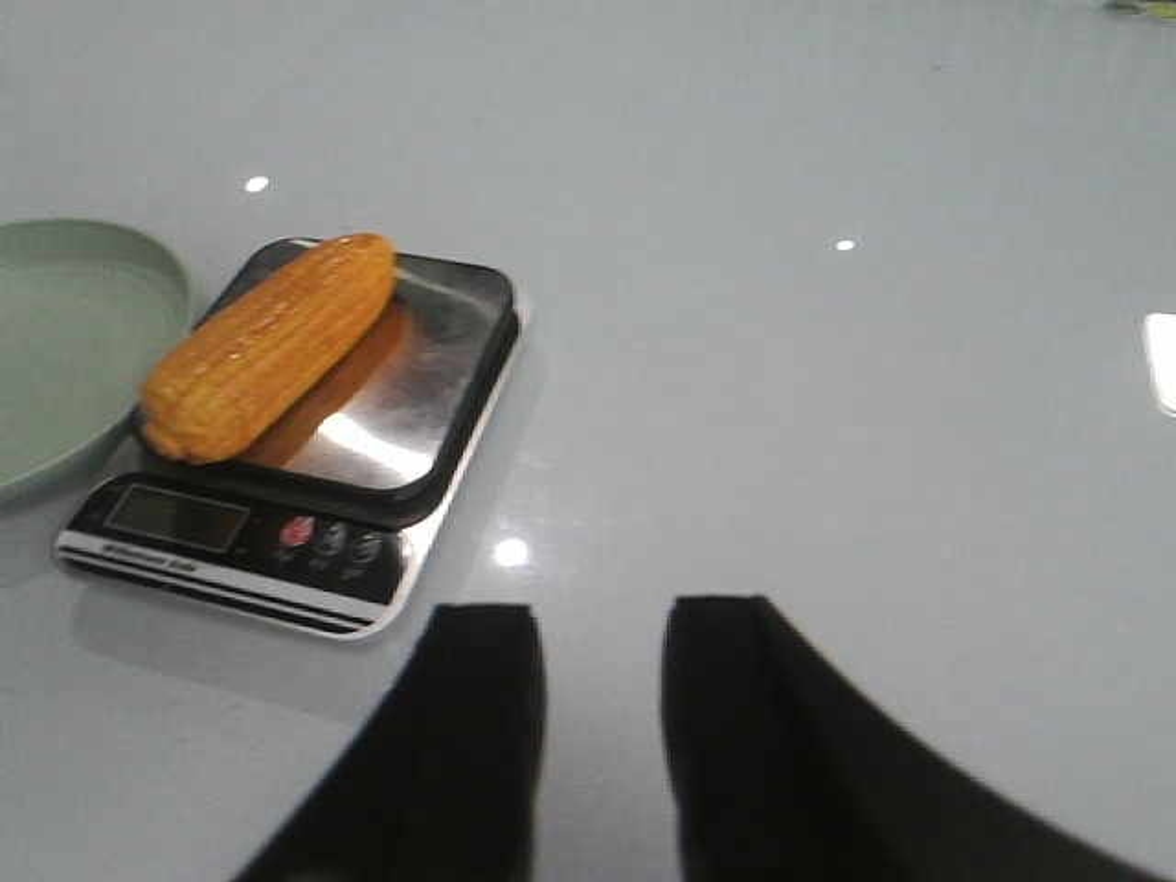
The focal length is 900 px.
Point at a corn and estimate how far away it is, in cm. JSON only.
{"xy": [217, 390], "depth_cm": 34.1}
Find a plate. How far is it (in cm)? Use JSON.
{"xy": [96, 298], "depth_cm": 47.8}
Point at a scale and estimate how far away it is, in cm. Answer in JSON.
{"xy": [304, 533], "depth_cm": 35.5}
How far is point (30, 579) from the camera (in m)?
0.377
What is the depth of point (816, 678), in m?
0.095
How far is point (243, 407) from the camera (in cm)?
35.0
